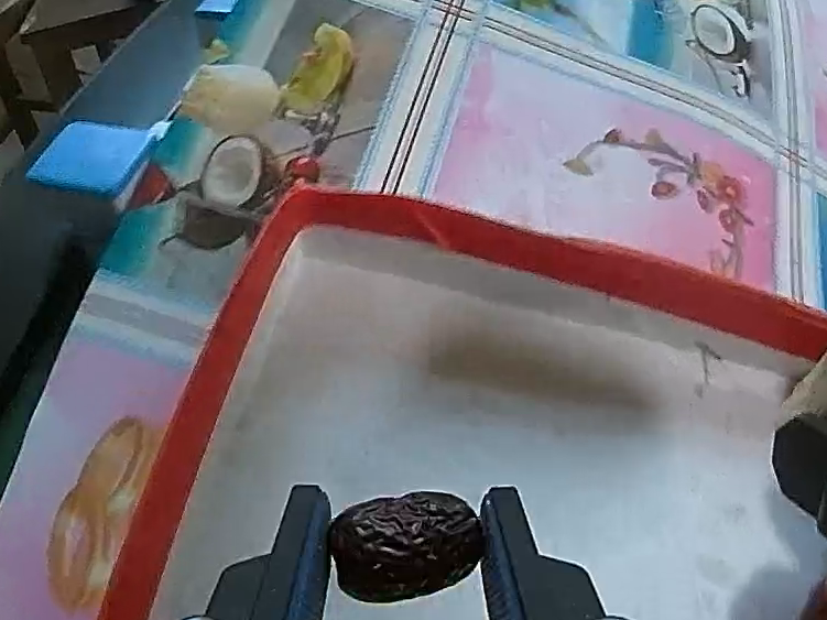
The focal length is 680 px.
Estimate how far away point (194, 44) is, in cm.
28.5
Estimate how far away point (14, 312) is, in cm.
19.7
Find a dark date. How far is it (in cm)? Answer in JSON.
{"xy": [407, 547], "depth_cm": 10.5}
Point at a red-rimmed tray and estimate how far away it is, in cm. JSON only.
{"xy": [237, 314], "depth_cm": 15.3}
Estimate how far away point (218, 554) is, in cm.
14.7
